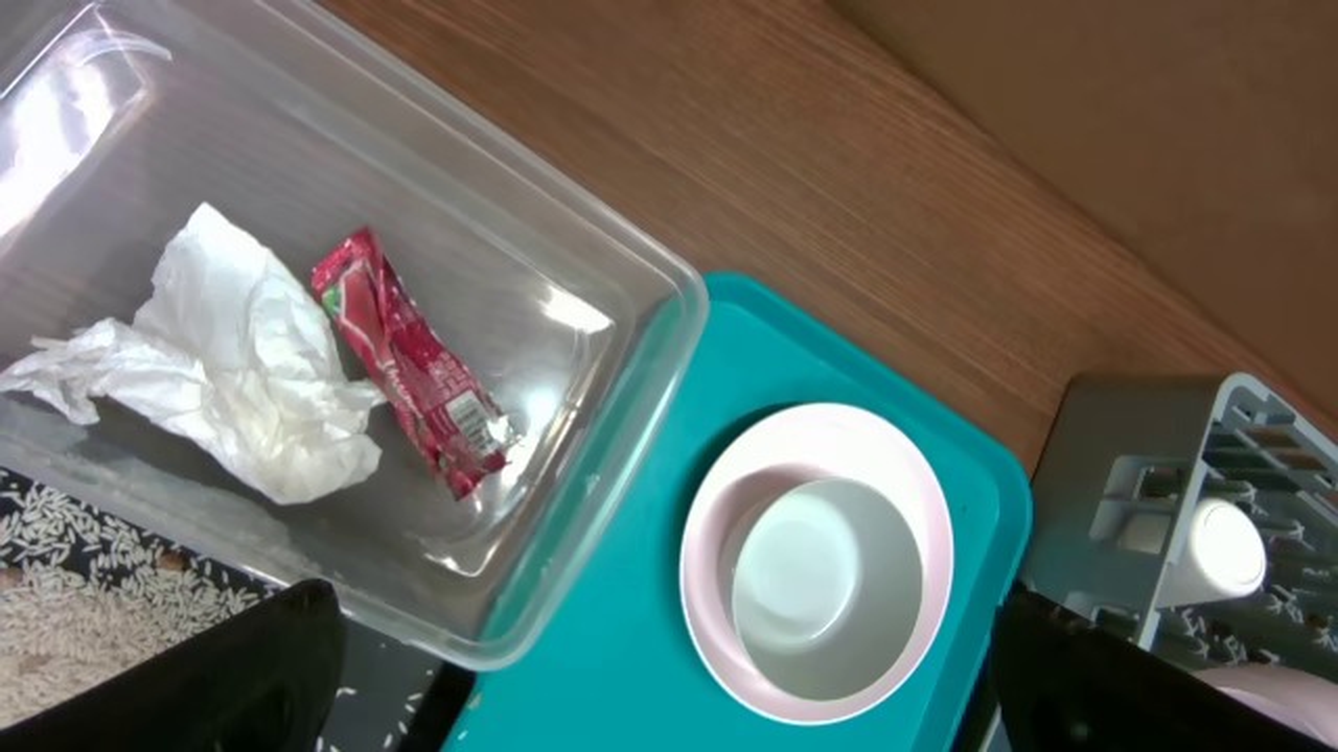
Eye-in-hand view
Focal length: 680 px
Along the camera's viewing axis, the white napkin at [220, 364] is 0.28 meters out.
A grasp on the red wrapper at [452, 420] requires a jaw opening of about 0.03 meters.
Comparing the pink-white plate at [816, 441] and the red wrapper at [452, 420], the smaller distance from the camera belongs to the red wrapper.
Between the red wrapper at [452, 420] and the white napkin at [220, 364], the distance is 0.10 meters.
The actual length of the red wrapper at [452, 420] is close to 0.13 meters.
